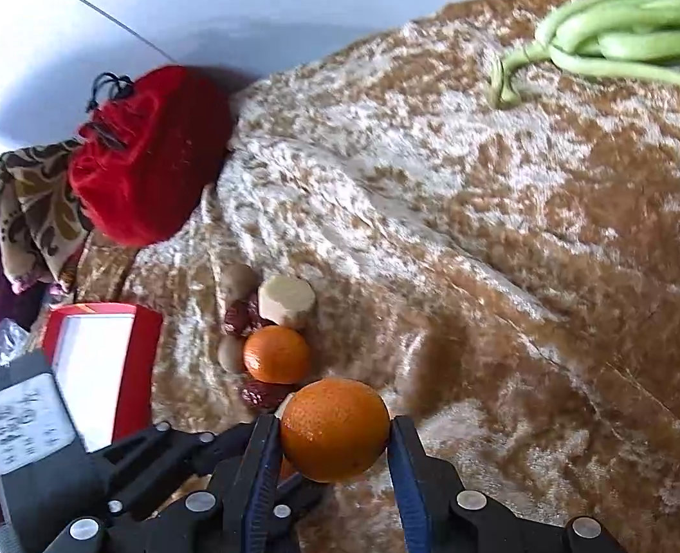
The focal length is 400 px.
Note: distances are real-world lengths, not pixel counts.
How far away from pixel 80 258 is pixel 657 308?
0.52 metres

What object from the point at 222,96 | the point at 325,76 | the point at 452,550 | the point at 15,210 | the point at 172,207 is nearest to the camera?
the point at 452,550

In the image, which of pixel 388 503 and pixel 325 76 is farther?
pixel 325 76

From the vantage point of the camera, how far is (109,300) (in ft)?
1.15

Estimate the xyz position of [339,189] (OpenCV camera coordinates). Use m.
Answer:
(0.000, -0.045, 0.201)

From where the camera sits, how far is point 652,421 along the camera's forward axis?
3.70 inches

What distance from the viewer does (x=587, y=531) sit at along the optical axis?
5.7cm

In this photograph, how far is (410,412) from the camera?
0.16m

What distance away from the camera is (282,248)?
0.23m

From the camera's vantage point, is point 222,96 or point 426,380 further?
point 222,96

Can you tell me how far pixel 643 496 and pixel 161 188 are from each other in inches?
13.49

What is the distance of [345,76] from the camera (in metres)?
0.26

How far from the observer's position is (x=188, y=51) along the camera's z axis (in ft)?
1.01

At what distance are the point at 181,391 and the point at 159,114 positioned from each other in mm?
206

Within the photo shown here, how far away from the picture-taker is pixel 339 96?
253 millimetres

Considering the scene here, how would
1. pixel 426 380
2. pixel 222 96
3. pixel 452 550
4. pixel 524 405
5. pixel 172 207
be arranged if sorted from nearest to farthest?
pixel 452 550 → pixel 524 405 → pixel 426 380 → pixel 172 207 → pixel 222 96

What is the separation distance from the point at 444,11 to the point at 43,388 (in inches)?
12.09

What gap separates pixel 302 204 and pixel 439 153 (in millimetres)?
87

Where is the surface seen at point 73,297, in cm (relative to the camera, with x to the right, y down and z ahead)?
(-32.3, 1.6, 40.2)

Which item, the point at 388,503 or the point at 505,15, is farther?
the point at 505,15

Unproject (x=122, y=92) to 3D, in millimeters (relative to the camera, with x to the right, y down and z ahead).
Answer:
(-188, -169, 285)

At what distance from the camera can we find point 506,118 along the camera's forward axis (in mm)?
179
